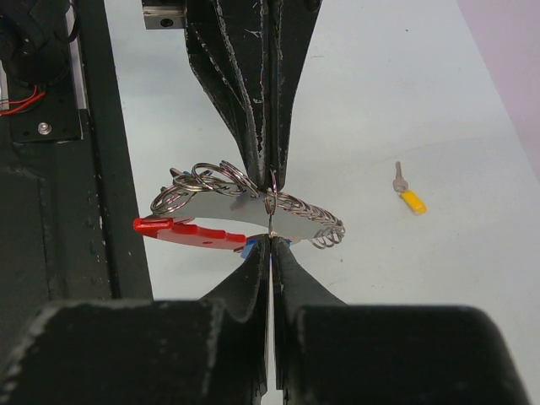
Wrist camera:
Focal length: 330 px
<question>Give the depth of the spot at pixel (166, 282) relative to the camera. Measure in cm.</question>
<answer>38.5 cm</answer>
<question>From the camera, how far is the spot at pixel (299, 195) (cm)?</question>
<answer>46.3 cm</answer>
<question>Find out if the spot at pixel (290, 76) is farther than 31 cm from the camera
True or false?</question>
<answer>false</answer>
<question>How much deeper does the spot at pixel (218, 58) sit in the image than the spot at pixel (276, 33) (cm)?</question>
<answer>2.2 cm</answer>
